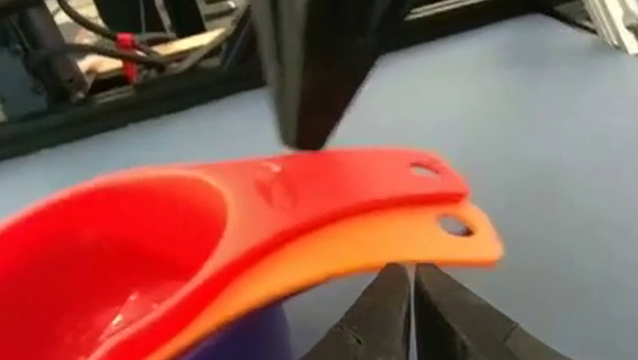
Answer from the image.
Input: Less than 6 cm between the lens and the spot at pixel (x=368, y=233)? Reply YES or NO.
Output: NO
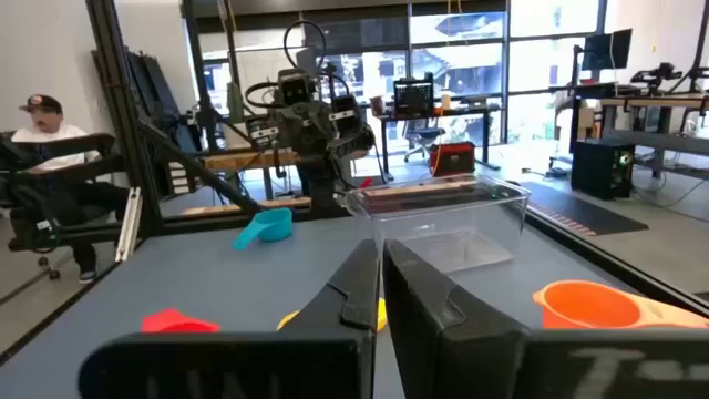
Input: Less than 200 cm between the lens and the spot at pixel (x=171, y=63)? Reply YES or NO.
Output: NO
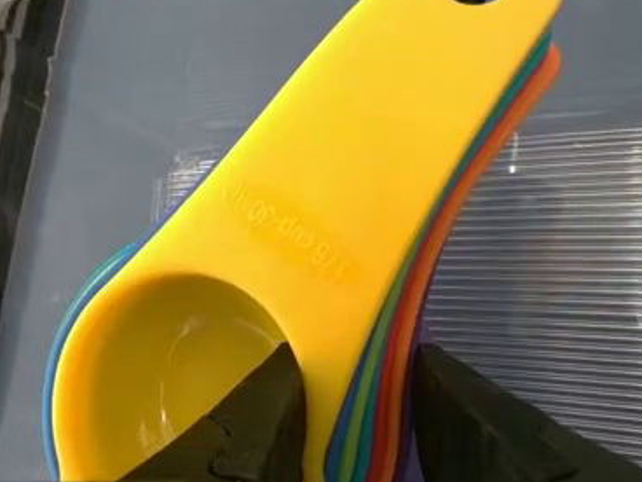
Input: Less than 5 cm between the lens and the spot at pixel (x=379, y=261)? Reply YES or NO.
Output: NO
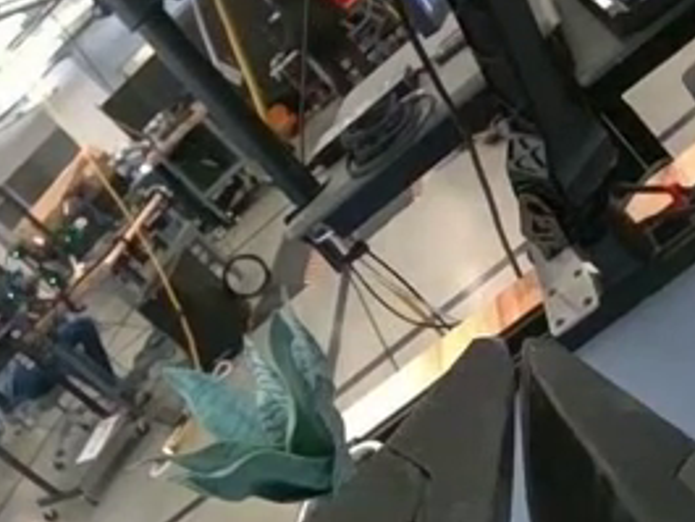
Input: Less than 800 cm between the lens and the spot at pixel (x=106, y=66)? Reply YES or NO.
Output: YES
